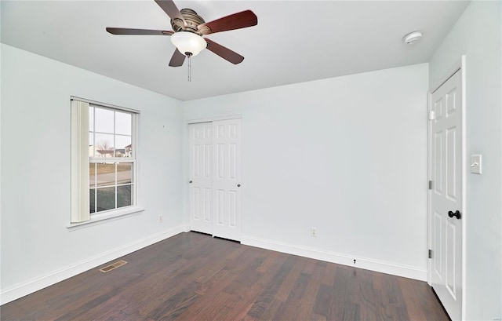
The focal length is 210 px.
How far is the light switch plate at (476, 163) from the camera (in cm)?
145.9
